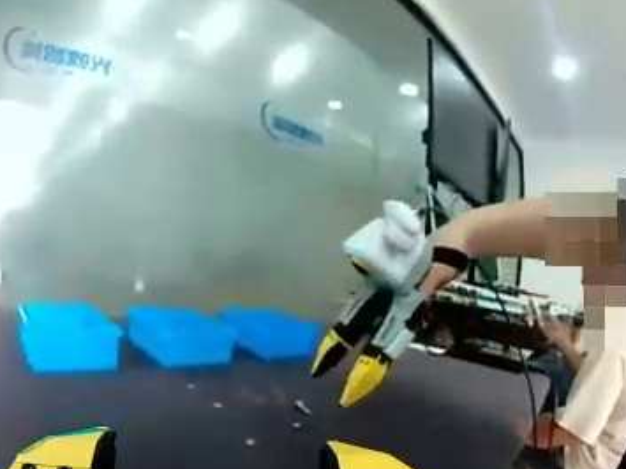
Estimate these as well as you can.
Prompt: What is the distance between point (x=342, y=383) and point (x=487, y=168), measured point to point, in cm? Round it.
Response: 104 centimeters

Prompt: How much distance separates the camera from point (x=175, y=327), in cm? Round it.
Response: 59 centimeters

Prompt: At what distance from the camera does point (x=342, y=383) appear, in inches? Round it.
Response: 20 inches

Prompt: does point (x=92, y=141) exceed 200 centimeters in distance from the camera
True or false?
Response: false

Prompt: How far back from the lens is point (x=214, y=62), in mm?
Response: 829 millimeters

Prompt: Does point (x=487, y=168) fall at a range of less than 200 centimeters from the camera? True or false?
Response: true

